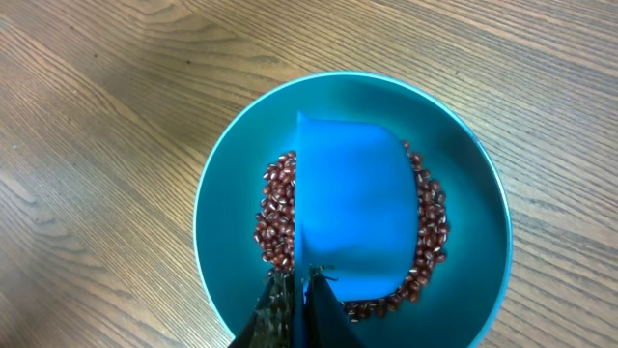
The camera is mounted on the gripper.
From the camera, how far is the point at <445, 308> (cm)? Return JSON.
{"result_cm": 17}
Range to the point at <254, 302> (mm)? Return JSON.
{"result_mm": 197}
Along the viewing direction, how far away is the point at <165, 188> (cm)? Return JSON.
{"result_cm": 32}
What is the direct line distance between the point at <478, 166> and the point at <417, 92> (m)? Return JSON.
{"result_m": 0.05}
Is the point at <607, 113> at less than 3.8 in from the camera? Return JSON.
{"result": false}
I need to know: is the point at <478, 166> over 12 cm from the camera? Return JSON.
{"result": true}
